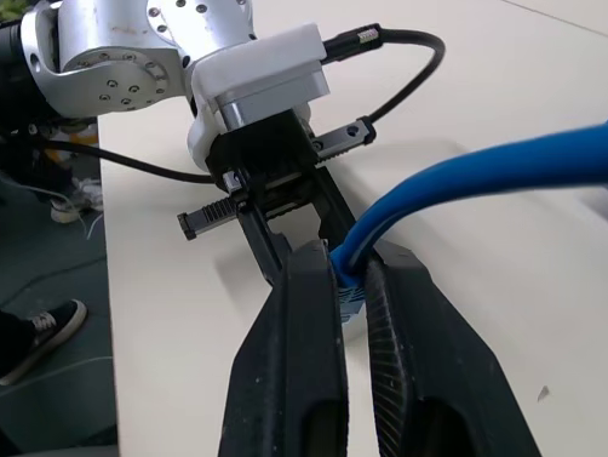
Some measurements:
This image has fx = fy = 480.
Has pixel (416, 309) got more than 110 mm of space between it and the camera?
a. Yes
b. No
b
Could you work out the distance between pixel (416, 309) and pixel (127, 432)?
a. 191 mm
b. 111 mm
a
how far between pixel (449, 253) and pixel (408, 182)
a. 182 mm
b. 612 mm
c. 334 mm
d. 99 mm
a
In this picture, how far from the camera is pixel (127, 432)?
a. 216 mm
b. 348 mm
c. 134 mm
d. 560 mm
a
Pixel (231, 304) is how far from pixel (310, 170)?
a. 85 mm
b. 404 mm
c. 39 mm
d. 185 mm
a
So how far away from us is pixel (231, 304) in this picture?
a. 88 mm
b. 52 mm
c. 251 mm
d. 149 mm
c
